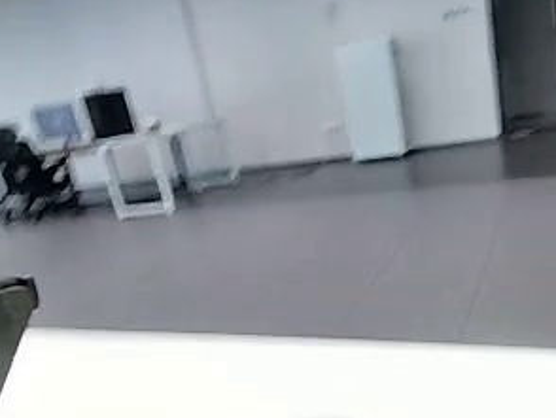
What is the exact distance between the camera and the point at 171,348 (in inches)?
23.02

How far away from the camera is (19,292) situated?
0.299ft

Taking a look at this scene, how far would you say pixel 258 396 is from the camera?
45.3 cm

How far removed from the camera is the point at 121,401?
489mm
